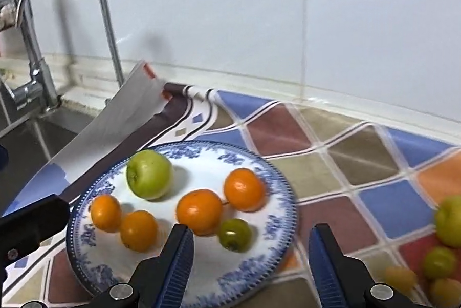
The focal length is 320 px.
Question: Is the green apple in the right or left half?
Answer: Left

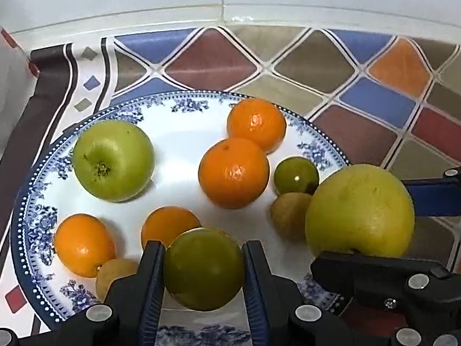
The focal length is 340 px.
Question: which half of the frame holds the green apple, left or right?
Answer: Left

